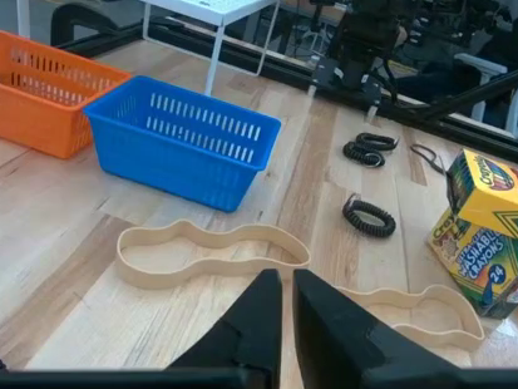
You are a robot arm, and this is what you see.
**Question:** How far left or right of the fingertips is the box at [517, 225]? Use a full sentence.
**Answer:** The TCP must translate sideways to align with the box at [517, 225], by 17.9cm to the right.

**Question:** Is the gripper going to be short of the box at [517, 225] even after moving 40cm in the direction it points? Answer yes or no.
**Answer:** no

